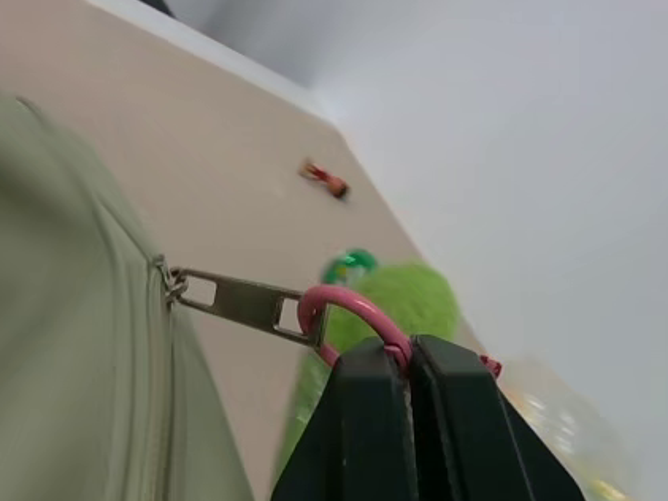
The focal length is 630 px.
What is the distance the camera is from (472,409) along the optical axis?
72 mm

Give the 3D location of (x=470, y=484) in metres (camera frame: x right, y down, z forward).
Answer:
(0.014, 0.024, 0.063)

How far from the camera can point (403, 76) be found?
0.91 meters

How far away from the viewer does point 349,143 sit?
3.141ft

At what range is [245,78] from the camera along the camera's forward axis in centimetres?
91.9

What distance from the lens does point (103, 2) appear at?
79.7cm

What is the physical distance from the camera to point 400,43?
3.030 ft

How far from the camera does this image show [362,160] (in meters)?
0.93

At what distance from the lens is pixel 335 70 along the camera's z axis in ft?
3.38

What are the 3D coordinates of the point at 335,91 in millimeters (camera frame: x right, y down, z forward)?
(3, -252, 1016)

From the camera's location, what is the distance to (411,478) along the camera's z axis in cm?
6.4

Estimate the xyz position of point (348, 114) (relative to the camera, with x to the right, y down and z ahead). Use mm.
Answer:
(22, -207, 976)
